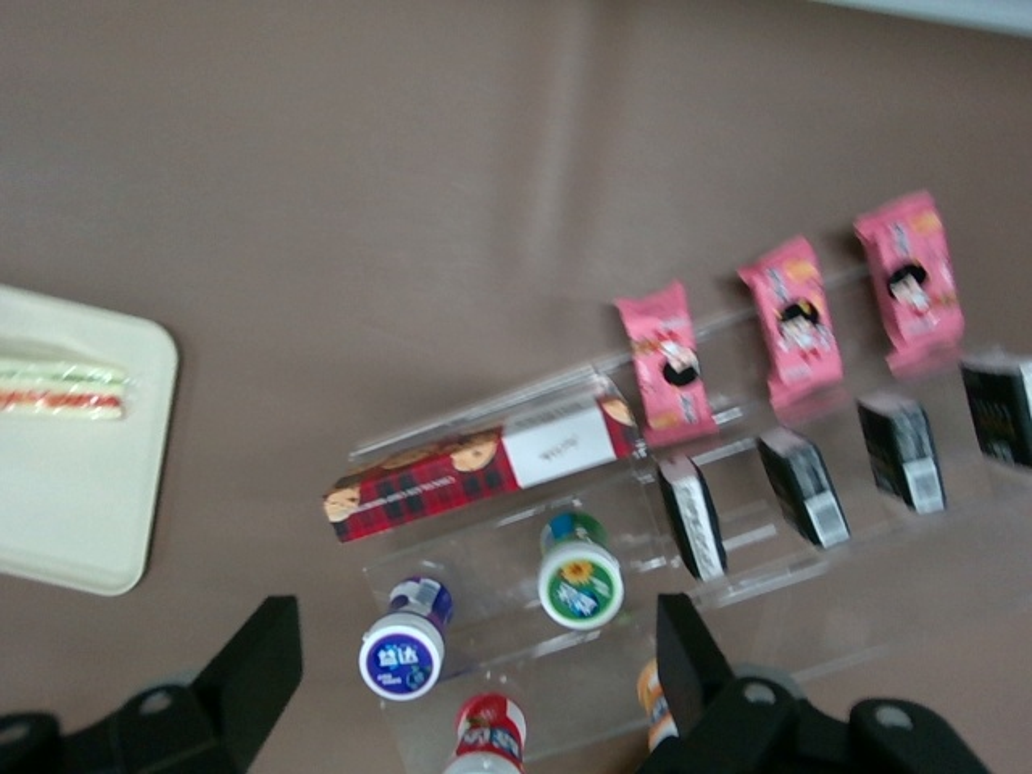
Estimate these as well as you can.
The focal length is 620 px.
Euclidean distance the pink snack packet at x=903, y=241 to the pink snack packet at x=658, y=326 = 7.8 inches
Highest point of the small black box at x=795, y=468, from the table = 5.6 inches
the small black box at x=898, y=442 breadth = 1.8 inches
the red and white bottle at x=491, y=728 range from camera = 15.7 inches
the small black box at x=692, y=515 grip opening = 1.2 inches
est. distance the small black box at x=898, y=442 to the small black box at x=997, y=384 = 3.3 inches
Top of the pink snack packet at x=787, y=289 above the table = 2.6 inches
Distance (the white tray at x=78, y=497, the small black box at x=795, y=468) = 24.9 inches
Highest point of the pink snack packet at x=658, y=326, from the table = 2.6 inches
